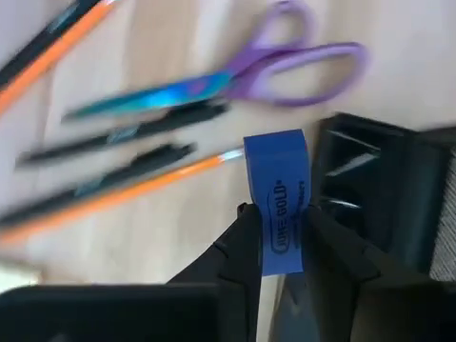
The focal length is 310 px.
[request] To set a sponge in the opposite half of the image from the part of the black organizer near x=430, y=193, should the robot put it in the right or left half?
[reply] left
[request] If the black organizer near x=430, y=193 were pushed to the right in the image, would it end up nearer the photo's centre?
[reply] no
